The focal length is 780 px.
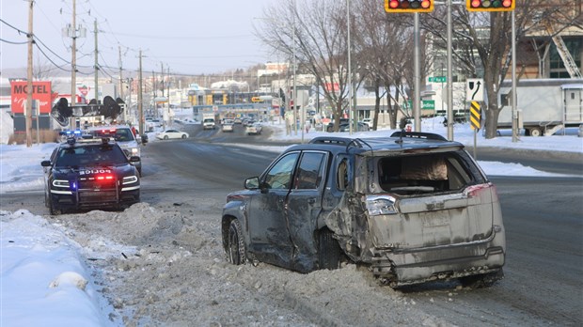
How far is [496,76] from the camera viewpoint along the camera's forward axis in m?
45.8

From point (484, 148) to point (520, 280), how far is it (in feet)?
120

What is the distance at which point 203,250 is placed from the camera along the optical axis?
11.8 metres

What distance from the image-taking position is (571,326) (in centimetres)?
694

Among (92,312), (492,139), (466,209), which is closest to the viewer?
(92,312)

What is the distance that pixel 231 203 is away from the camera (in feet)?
34.7

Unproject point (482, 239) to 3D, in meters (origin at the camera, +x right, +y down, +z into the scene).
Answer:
(1.98, 0.78, 8.12)

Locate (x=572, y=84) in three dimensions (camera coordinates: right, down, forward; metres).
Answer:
(19.11, -5.41, 53.38)

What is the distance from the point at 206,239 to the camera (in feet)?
41.3

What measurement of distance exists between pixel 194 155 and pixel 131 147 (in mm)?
17158

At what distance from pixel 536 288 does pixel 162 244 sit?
612cm

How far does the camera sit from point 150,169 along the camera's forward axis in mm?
35031

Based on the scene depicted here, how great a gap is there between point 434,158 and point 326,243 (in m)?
1.59

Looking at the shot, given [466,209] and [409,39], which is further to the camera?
[409,39]

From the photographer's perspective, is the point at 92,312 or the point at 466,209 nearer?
the point at 92,312

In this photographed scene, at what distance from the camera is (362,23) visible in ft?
187

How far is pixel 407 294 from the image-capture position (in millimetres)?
8195

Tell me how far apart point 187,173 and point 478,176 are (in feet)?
79.2

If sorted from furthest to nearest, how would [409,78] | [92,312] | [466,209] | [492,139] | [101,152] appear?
[409,78], [492,139], [101,152], [466,209], [92,312]

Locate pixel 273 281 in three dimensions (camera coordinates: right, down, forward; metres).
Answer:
(-0.20, 1.29, 8.57)

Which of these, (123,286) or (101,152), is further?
(101,152)

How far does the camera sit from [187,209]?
18266 millimetres

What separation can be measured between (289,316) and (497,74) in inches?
1618
